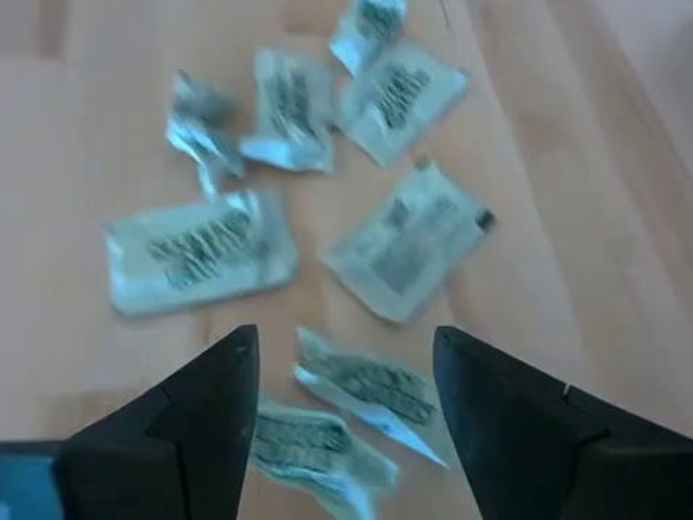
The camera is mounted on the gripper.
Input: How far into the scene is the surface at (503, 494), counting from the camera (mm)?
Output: Around 79 mm.
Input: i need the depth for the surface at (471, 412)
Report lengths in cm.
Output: Looks like 8.8 cm.
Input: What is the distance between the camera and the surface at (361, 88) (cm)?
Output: I'd say 19.1 cm.
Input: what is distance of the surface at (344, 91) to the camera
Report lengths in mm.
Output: 190 mm or so.
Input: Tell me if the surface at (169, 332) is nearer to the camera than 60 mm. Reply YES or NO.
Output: NO
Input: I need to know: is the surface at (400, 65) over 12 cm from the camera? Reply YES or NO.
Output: YES
